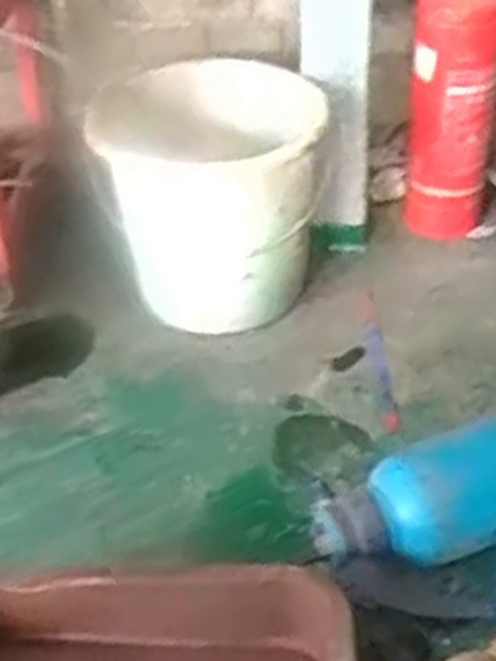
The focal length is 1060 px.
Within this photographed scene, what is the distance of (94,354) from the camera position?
152.5 centimetres

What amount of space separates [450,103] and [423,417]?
1.614ft

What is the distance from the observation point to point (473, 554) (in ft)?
3.73

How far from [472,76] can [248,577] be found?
863 millimetres

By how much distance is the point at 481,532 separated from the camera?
3.655 ft

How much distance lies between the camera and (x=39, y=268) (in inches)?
63.04

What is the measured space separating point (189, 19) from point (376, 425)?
28.23 inches

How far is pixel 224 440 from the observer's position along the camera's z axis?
4.517 feet

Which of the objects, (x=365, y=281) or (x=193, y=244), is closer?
(x=193, y=244)

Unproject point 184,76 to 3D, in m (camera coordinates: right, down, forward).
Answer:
(-0.093, -0.378, 1.564)

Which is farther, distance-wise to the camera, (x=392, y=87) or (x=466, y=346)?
(x=392, y=87)

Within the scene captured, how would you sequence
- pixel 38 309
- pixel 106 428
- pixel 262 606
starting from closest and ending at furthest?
pixel 262 606 < pixel 106 428 < pixel 38 309

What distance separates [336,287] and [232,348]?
9.37 inches

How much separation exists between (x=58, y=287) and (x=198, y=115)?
33.0cm

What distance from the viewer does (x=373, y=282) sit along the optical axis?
1.62 m

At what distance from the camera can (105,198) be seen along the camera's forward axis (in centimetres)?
150.7

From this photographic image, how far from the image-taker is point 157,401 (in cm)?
141.2

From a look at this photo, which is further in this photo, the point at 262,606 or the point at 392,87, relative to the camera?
the point at 392,87

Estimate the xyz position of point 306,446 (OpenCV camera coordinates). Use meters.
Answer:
(0.076, 0.148, 1.360)

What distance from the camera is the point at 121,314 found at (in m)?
1.54

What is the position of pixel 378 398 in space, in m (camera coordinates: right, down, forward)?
(0.176, 0.092, 1.416)

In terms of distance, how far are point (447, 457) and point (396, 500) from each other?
7.5 cm

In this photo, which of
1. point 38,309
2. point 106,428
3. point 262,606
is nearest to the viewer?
point 262,606
